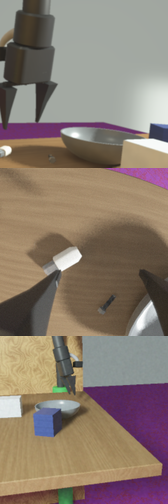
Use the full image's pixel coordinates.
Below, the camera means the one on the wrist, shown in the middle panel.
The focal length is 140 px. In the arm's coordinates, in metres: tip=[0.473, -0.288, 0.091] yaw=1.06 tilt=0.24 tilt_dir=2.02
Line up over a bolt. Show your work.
Bolt: at (106, 305)
Where the gripper would land: (91, 260)
Offset right in the image ≈ 0.017 m
Offset up in the image ≈ -0.056 m
Image right, in the arm's axes = (cos(yaw), sin(yaw)) = (cos(1.06), sin(1.06)) = (0.489, 0.872)
Image up, in the arm's axes = (-sin(yaw), cos(yaw)) = (-0.872, 0.489)
Move = offset right × image right + offset up × image up = 0.017 × (0.489, 0.872) + (-0.056) × (-0.872, 0.489) = (0.057, -0.013) m
Target = tip + move = (0.473, -0.288) + (0.057, -0.013) = (0.530, -0.301) m
Distance to move = √(0.057² + (-0.013)²) = 0.058 m
Lined up to begin with (within 0.02 m)? 0.058 ≥ 0.02, so no
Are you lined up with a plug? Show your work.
Plug: at (63, 260)
Where the gripper would land: (91, 260)
Offset right in the image ≈ -0.031 m
Offset up in the image ≈ 0.003 m
Image right, in the arm's axes = (cos(yaw), sin(yaw)) = (cos(1.06), sin(1.06)) = (0.489, 0.872)
Image up, in the arm's axes = (-sin(yaw), cos(yaw)) = (-0.872, 0.489)
Move = offset right × image right + offset up × image up = -0.031 × (0.489, 0.872) + 0.003 × (-0.872, 0.489) = (-0.018, -0.026) m
Target = tip + move = (0.473, -0.288) + (-0.018, -0.026) = (0.455, -0.314) m
Distance to move = √((-0.018)² + (-0.026)²) = 0.032 m
Lined up (within 0.02 m)? 0.032 ≥ 0.02, so no
